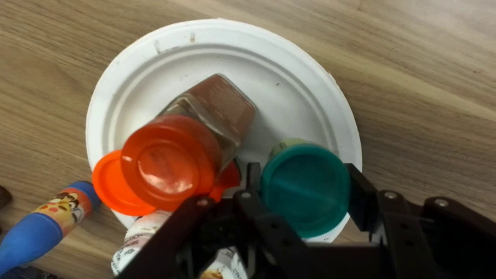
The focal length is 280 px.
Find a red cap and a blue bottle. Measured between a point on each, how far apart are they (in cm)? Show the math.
Red cap: at (166, 162), depth ≈ 12.3 cm
Blue bottle: at (39, 236), depth ≈ 21.2 cm
Gap across the image ≈ 13.6 cm
Depth gap = 21.2 - 12.3 = 8.9 cm
Distance = sqrt(gap across the image^2 + depth gap^2) = sqrt(13.6^2 + 8.9^2) = 16.3 cm
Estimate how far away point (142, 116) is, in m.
0.233
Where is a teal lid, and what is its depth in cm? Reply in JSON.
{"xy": [306, 190], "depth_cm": 15.6}
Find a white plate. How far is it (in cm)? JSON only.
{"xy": [306, 81], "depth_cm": 18.8}
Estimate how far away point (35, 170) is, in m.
0.275
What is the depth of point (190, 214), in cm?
10.9
